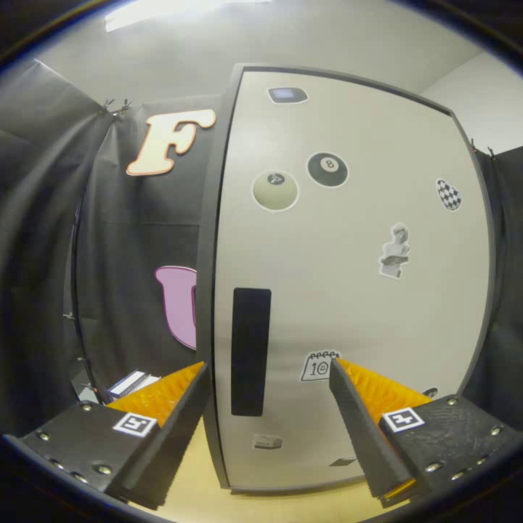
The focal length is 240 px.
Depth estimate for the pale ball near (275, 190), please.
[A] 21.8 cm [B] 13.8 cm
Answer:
[A]
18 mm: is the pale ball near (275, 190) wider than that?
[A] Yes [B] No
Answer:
[A]
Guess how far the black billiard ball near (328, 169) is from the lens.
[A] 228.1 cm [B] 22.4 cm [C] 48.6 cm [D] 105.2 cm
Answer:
[B]
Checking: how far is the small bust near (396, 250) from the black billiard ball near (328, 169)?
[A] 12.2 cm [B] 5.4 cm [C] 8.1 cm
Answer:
[A]
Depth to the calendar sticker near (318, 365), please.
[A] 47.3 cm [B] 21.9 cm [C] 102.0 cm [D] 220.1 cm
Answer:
[B]
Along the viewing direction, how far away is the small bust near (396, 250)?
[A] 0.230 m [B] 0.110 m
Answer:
[A]
